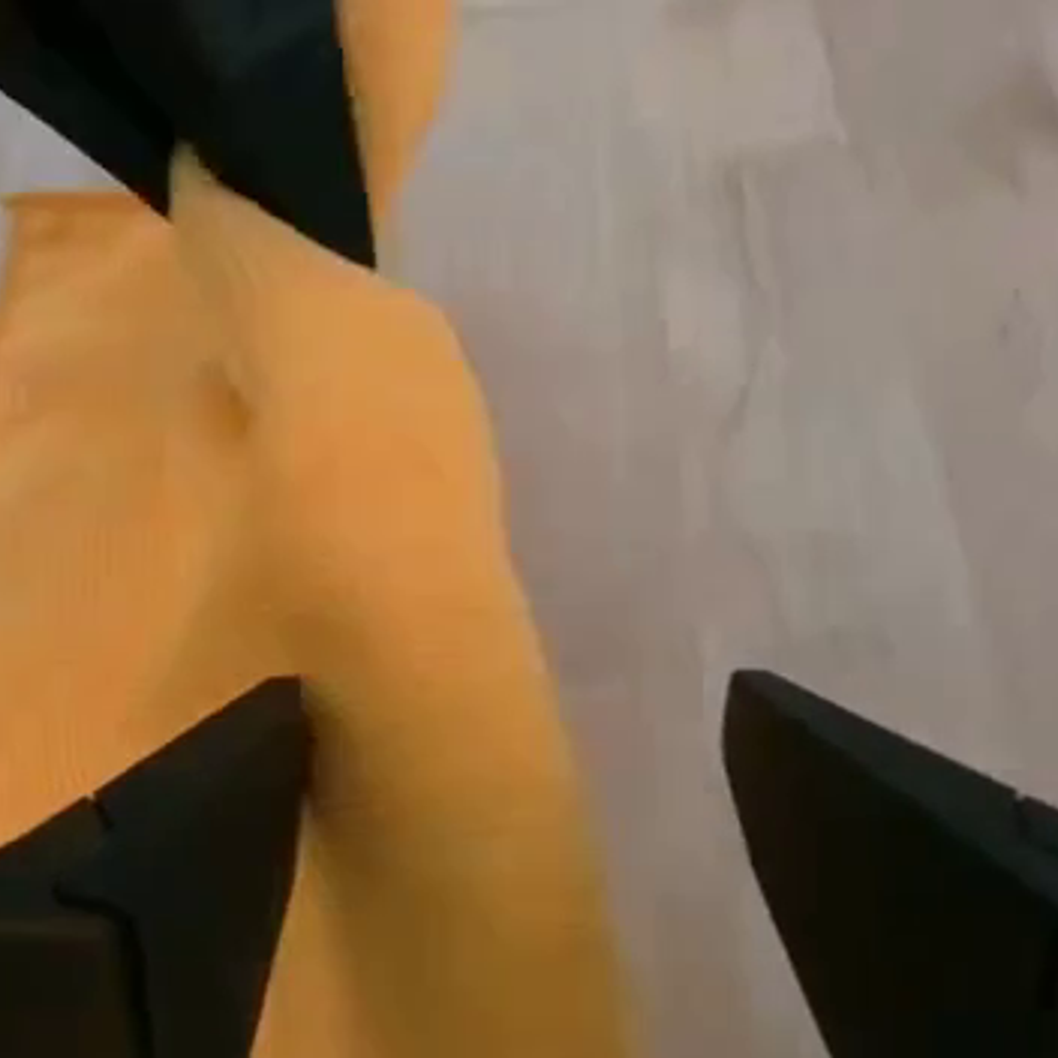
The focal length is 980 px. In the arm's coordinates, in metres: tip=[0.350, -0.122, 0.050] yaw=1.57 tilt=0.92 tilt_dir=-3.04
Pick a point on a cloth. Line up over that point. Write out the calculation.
Cloth: pixel (353, 602)
Spot straight below the gripper: (514, 714)
Offset right in the picture ≈ -0.017 m
Offset up in the picture ≈ 0.010 m
Picture right, in the arm's axes = (cos(yaw), sin(yaw)) = (cos(1.57), sin(1.57)) = (0.001, 1.000)
Picture up, in the arm's axes = (-sin(yaw), cos(yaw)) = (-1.000, 0.001)
Move = offset right × picture right + offset up × picture up = -0.017 × (0.001, 1.000) + 0.010 × (-1.000, 0.001) = (-0.010, -0.017) m
Goal = tip + move = (0.350, -0.122) + (-0.010, -0.017) = (0.340, -0.139) m
Length of the move = √((-0.010)² + (-0.017)²) = 0.01972 m
Lined up before the move (within 0.02 m)? 0.01972 < 0.02, so yes
